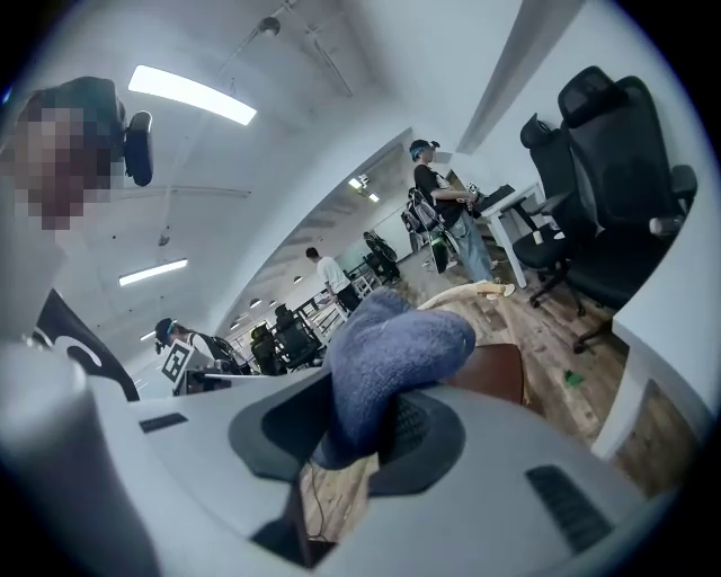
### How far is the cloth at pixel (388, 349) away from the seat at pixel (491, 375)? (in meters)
0.64

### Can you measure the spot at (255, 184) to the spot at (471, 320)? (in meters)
3.83

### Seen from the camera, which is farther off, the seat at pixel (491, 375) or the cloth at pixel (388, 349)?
seat

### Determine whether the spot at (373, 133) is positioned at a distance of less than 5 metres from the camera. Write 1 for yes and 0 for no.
1

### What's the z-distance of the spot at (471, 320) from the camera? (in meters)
1.35

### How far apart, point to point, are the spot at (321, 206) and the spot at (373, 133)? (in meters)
1.32

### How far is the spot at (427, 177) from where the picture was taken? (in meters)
1.29

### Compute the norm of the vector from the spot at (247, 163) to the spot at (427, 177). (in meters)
2.74

